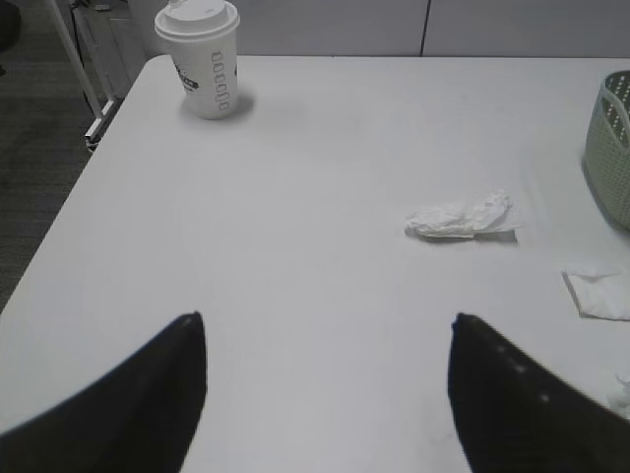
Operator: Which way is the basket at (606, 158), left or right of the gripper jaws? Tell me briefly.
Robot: Relative to my fingers, the basket at (606, 158) is on my right.
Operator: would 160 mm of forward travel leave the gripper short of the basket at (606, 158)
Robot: yes
